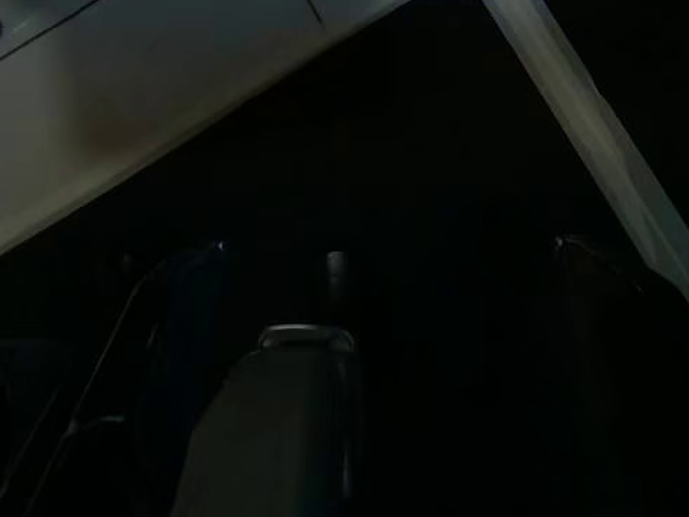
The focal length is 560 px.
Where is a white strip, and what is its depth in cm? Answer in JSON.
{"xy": [617, 164], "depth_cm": 66.1}
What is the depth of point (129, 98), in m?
0.695
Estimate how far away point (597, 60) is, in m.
0.662
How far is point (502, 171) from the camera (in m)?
0.670
